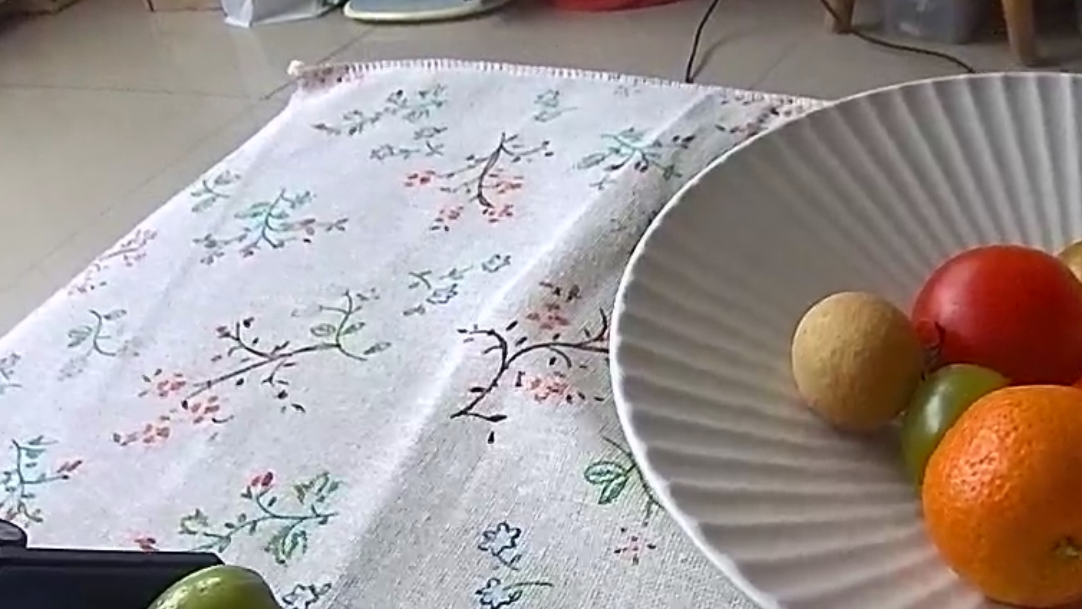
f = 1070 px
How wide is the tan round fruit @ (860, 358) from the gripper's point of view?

1.0 inches.

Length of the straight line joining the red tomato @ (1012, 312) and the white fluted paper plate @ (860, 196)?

2.5 inches.

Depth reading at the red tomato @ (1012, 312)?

7.8 inches.

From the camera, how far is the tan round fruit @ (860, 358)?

7.6 inches.

